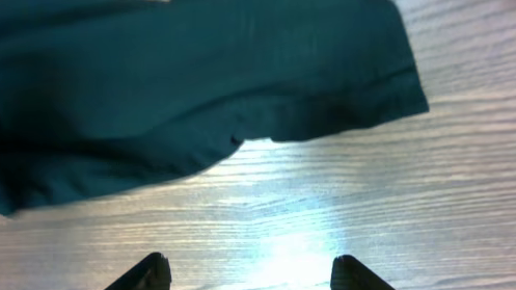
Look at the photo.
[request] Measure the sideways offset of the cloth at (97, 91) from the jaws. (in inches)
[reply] Estimate: 5.7 in left.
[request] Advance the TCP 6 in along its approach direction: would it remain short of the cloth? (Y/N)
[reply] Y
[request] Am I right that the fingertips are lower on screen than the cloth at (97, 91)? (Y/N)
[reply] Y.
